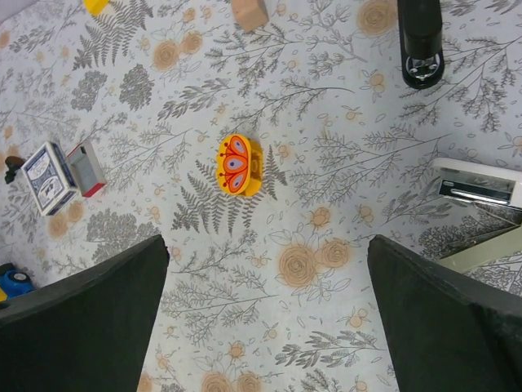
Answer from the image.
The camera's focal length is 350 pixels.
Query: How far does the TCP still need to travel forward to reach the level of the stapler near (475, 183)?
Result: roughly 11.7 cm
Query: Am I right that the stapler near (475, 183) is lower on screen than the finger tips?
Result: no
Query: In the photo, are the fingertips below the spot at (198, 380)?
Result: no
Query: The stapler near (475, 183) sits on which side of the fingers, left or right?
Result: right
